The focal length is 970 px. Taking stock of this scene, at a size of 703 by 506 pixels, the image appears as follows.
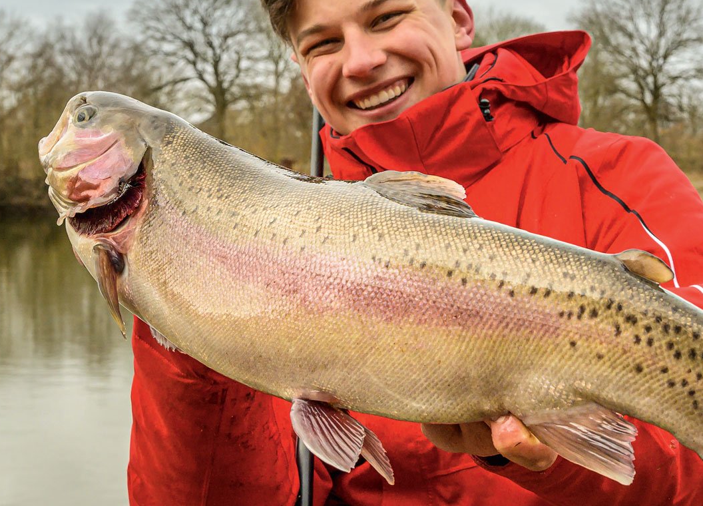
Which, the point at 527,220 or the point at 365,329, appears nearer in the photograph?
the point at 365,329

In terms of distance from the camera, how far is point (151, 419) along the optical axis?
8.65 ft

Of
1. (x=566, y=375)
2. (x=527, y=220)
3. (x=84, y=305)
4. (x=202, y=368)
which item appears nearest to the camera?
(x=566, y=375)

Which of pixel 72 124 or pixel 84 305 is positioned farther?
pixel 84 305

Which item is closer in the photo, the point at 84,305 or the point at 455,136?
the point at 455,136

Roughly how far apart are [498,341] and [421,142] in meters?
1.14

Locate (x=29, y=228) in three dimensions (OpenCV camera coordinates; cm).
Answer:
(-1143, -90, 3590)

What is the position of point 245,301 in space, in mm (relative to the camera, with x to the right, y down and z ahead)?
(-225, 104, 2115)

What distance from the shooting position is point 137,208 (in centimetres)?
225

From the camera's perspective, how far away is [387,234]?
6.79ft

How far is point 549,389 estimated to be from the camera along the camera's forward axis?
6.54 feet

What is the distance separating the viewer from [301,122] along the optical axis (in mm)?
37184

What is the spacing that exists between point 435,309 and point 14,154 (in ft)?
135

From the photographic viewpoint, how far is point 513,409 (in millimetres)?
2028

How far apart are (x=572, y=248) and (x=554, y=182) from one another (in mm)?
957

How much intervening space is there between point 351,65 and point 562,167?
758 millimetres

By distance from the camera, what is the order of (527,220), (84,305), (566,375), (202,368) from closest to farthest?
(566,375) < (202,368) < (527,220) < (84,305)

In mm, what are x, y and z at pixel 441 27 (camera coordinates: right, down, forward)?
(305, -771, 3287)

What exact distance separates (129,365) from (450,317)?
12.2 m

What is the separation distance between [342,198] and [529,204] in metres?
0.99

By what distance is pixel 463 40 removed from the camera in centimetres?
357

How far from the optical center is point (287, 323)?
2.07m

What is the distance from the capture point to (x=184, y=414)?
2.55 metres
